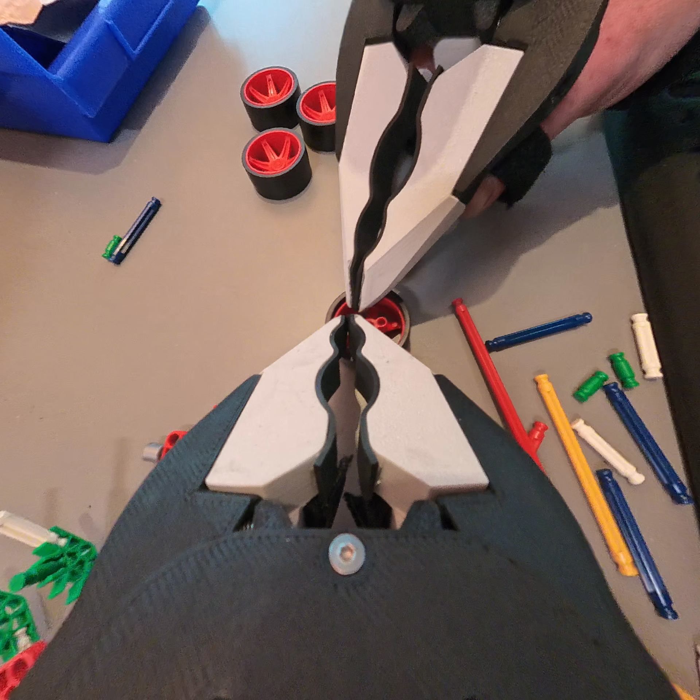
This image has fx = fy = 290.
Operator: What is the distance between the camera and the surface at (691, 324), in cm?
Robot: 13.8 centimeters, roughly.
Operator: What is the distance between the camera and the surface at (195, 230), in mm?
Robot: It's about 204 millimeters away.
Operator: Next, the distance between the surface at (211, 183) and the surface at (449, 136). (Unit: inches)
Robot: It comes to 7.2 inches.
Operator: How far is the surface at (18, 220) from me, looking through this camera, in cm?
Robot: I'd say 22.4 centimeters.
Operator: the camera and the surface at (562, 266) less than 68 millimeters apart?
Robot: No
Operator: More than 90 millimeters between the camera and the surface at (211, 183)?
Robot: Yes
